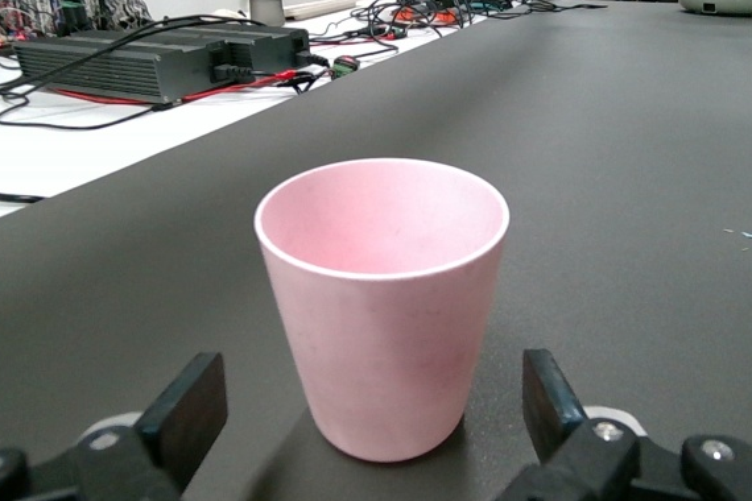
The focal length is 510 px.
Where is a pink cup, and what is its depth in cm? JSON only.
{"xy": [383, 247], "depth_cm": 19.3}
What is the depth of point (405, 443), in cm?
16.2
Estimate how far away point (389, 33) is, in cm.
103.0
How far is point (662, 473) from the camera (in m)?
0.100
